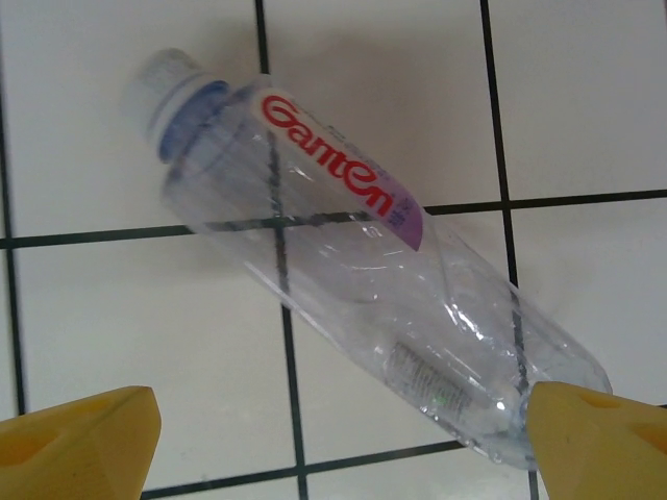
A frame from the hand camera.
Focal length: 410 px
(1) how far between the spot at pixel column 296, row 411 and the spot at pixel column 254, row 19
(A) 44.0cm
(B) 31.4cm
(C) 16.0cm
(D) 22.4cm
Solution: (C)
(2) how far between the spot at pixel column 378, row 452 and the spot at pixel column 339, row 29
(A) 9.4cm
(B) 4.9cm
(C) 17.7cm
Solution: (C)
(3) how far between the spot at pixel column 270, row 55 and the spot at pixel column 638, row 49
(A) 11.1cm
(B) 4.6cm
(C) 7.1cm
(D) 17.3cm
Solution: (D)
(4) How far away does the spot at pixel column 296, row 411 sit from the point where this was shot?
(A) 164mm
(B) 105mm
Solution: (A)
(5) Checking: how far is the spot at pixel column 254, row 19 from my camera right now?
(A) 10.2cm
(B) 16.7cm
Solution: (B)
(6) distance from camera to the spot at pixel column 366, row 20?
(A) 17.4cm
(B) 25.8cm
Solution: (A)
